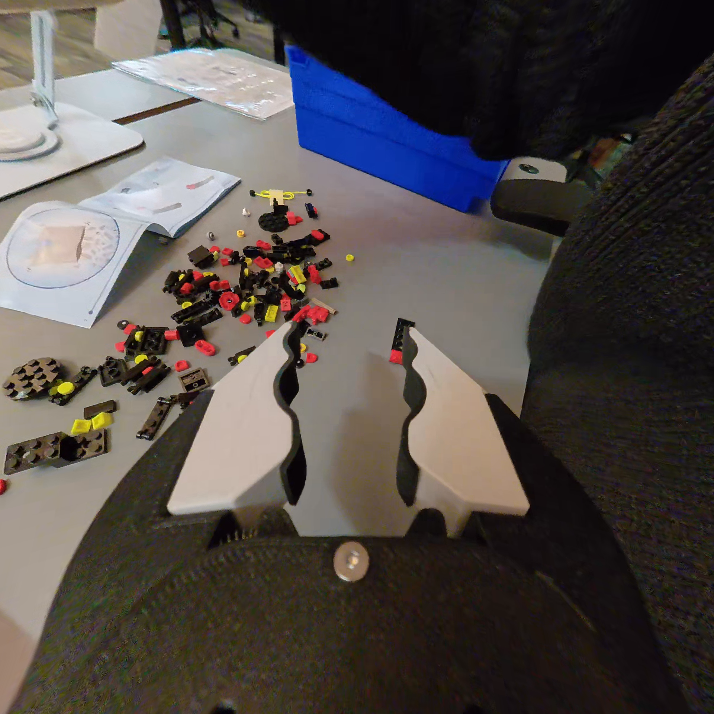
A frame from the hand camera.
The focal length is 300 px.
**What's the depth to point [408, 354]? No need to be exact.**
13 cm

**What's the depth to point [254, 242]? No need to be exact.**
31 cm

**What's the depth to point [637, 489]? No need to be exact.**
15 cm

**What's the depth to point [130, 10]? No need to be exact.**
173 cm

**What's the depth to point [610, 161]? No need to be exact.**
194 cm

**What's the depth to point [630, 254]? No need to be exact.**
15 cm

